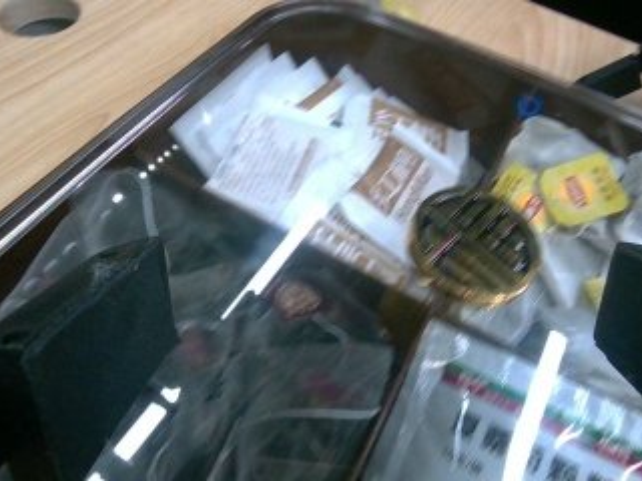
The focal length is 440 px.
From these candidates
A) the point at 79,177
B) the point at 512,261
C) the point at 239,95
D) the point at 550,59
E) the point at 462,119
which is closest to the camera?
the point at 512,261

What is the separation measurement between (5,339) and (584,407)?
0.137m

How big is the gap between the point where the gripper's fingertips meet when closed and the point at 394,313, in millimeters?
32

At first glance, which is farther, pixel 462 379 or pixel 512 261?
pixel 462 379

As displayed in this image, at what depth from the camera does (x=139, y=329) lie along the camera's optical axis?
79 millimetres

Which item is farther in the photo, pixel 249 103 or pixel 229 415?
pixel 249 103

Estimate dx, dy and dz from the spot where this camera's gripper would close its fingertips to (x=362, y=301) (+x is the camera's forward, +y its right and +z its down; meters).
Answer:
(0.030, -0.002, 0.012)

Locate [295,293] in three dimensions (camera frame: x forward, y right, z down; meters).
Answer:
(0.149, -0.008, 0.018)

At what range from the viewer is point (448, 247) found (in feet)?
0.342

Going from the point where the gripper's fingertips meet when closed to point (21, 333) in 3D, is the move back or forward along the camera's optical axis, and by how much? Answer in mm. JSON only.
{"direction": "back", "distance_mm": 54}

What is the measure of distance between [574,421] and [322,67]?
0.197 metres

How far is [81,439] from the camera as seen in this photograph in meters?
0.065

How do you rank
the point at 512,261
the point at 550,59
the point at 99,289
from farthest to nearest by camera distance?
the point at 550,59, the point at 512,261, the point at 99,289

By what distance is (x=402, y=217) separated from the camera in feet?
0.596

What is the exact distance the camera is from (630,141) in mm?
183

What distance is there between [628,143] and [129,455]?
0.221 metres

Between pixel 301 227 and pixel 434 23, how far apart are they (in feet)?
0.765

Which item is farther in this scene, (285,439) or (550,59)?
(550,59)

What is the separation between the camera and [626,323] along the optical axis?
7.8 cm

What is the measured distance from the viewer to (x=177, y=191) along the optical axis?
161 mm

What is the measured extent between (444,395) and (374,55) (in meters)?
0.173

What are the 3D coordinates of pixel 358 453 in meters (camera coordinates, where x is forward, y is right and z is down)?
(0.114, 0.010, 0.056)

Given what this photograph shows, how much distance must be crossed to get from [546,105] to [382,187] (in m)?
0.088

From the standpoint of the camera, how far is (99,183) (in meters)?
0.151

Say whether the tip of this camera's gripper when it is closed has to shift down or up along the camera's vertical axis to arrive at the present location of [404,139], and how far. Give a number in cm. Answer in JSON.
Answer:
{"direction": "up", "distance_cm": 5.5}

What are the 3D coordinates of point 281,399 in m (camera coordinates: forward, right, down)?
(0.124, -0.011, 0.045)

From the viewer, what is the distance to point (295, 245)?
0.151m
